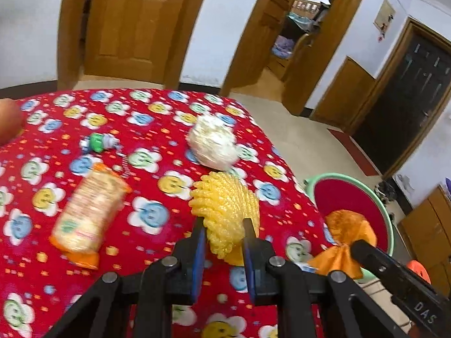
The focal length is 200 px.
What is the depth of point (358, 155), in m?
2.002
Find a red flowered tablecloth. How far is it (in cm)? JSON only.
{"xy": [150, 249], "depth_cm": 15.5}
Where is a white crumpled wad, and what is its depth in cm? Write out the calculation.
Pixel: (214, 142)
Opposite edges: (190, 129), (238, 158)
Size in the image = sqrt((238 - 190)^2 + (158 - 129)^2) = 56 px
Physical size ≈ 6.8 cm
Distance from the camera = focal length * physical size / size in the image = 200 * 6.8 / 56 = 24.3 cm
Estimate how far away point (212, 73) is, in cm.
142.2
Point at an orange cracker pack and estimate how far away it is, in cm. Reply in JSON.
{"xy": [89, 207], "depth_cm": 13.8}
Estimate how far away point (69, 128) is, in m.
0.210
